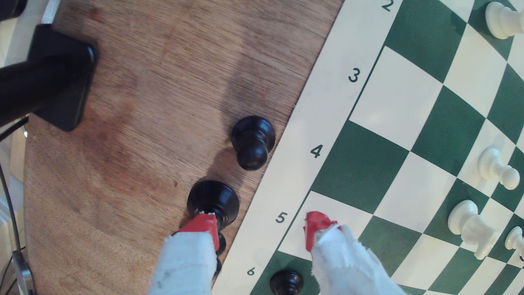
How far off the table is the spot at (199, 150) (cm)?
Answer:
It's 0.0 centimetres up.
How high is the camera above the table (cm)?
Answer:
It's 14.1 centimetres up.
